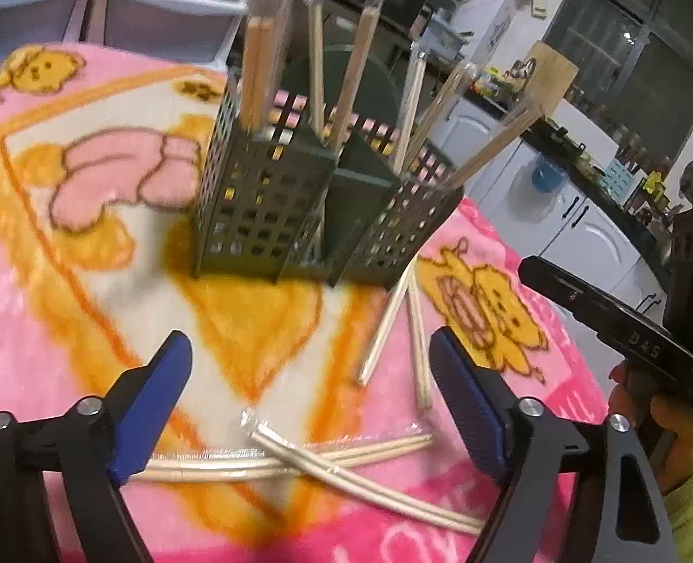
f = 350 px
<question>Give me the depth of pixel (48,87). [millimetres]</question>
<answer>Along the camera's viewing axis, pixel (48,87) is 264 mm out.</answer>
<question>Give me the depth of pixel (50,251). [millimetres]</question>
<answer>Along the camera's viewing axis, pixel (50,251) is 167 mm out.</answer>
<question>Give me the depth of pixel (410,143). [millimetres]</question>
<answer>Along the camera's viewing axis, pixel (410,143) is 280 mm out.</answer>
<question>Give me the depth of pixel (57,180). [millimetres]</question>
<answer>Along the camera's viewing axis, pixel (57,180) is 202 mm out.</answer>
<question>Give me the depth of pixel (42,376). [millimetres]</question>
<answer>Along the camera's viewing axis, pixel (42,376) is 124 mm out.</answer>
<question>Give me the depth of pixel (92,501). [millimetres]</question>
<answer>Along the camera's viewing axis, pixel (92,501) is 42 mm out.</answer>
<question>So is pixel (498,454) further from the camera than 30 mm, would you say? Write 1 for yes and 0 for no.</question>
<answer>1</answer>
